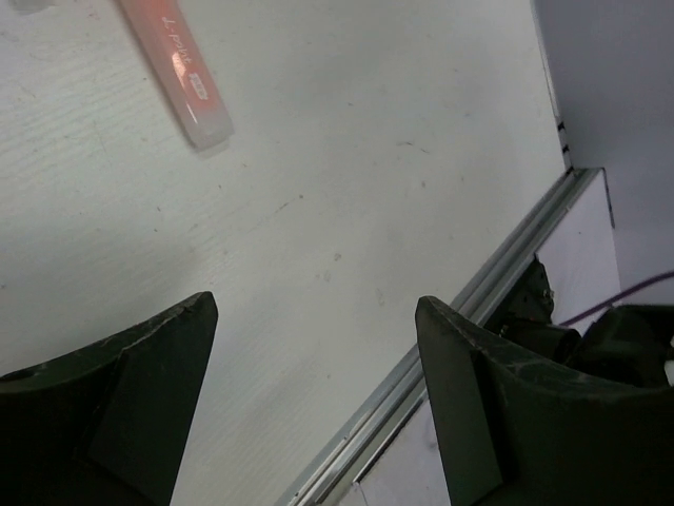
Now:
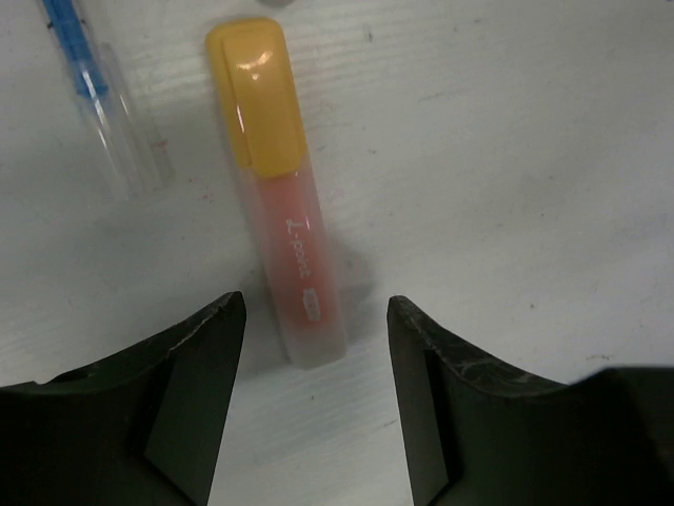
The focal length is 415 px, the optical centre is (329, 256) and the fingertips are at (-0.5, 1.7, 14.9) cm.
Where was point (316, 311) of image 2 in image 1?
[203, 92]
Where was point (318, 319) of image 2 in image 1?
[207, 98]
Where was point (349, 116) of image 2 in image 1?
out of view
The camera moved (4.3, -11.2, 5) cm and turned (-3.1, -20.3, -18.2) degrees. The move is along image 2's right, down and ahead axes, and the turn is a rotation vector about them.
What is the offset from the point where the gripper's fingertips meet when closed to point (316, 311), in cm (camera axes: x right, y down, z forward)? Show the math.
Match in image 1: (203, 92)
Lens distortion: small
Without the rotation = (203, 92) rotated by (3.1, 20.3, 18.2) degrees = (411, 61)
Parallax in y = 61 - 311 = -250 px
Pixels from centre = 61 - 256 = -195 px
Depth = (focal length * move down - pixels from centre * move ahead) / parallax = (415 * (-11.2) - (-195) * 5) / (-250) = (-4648 - (-975)) / (-250) = -3673 / (-250) = 14.7 cm
Right of the camera = (x - centre x) * depth / focal length = (316 - 329) * 14.7 / 415 = -0.5 cm
Down from the camera = (y - centre y) * depth / focal length = (311 - 256) * 14.7 / 415 = 1.9 cm
From the fingertips = (right, down, depth) - fingertips = (-0.5, 1.9, 14.7) - (-0.5, 1.7, 14.9) = (0.0, 0.2, -0.2) cm
Would closing now pinch that exact spot? yes
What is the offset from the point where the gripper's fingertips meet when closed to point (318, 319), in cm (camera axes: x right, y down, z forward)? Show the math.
Match in image 1: (207, 98)
Lens distortion: small
Without the rotation = (207, 98) rotated by (3.1, 20.3, 18.2) degrees = (413, 68)
Parallax in y = 68 - 319 = -251 px
Pixels from centre = 68 - 256 = -188 px
Depth = (focal length * move down - pixels from centre * move ahead) / parallax = (415 * (-11.2) - (-188) * 5) / (-251) = (-4648 - (-940)) / (-251) = -3708 / (-251) = 14.8 cm
Right of the camera = (x - centre x) * depth / focal length = (318 - 329) * 14.8 / 415 = -0.4 cm
Down from the camera = (y - centre y) * depth / focal length = (319 - 256) * 14.8 / 415 = 2.2 cm
From the fingertips = (right, down, depth) - fingertips = (-0.4, 2.2, 14.8) - (-0.5, 1.7, 14.9) = (0.1, 0.5, -0.1) cm
Would closing now pinch that exact spot? yes
